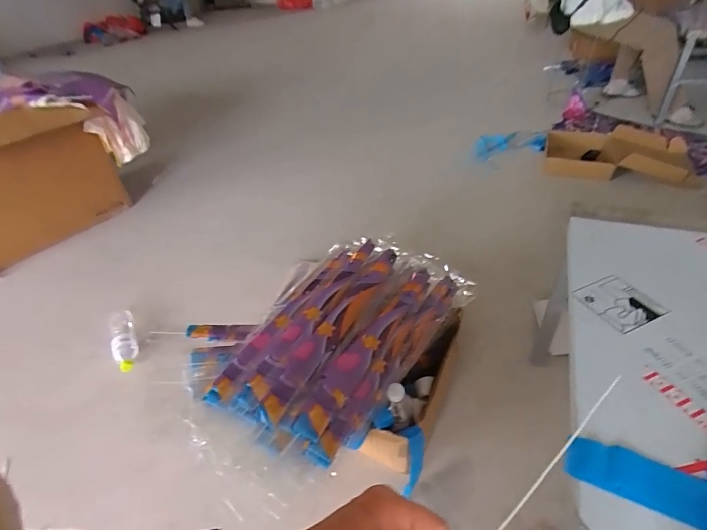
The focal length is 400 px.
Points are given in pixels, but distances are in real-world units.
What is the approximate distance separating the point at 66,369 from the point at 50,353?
127 mm

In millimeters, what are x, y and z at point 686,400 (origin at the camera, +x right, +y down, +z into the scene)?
(383, 156, 457)

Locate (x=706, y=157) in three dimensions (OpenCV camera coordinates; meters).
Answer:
(1.554, -0.475, 1.748)

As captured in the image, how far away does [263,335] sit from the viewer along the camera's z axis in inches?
31.34

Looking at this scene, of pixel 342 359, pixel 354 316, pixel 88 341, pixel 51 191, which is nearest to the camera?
pixel 342 359

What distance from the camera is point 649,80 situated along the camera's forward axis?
2153 millimetres

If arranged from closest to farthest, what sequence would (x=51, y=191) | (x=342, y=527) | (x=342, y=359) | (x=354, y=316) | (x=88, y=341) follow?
1. (x=342, y=527)
2. (x=342, y=359)
3. (x=354, y=316)
4. (x=88, y=341)
5. (x=51, y=191)

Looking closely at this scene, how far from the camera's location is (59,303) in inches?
53.89

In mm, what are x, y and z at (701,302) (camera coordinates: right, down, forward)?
(498, 53, 568)

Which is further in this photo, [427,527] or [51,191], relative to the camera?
[51,191]

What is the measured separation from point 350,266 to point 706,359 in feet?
2.062

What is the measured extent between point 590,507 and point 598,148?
1893 mm

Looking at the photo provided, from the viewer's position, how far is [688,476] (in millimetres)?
397

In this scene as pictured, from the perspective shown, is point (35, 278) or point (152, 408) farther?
point (35, 278)

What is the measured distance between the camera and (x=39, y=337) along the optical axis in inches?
49.66

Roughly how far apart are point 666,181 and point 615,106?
3.307ft

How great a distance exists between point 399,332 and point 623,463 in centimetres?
44.9

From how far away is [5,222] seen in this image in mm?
1392

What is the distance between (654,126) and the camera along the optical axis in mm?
2006

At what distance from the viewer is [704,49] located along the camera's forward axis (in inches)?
79.97

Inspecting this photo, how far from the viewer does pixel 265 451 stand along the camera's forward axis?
634mm

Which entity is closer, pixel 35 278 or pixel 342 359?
pixel 342 359

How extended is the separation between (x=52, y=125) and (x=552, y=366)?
1765mm
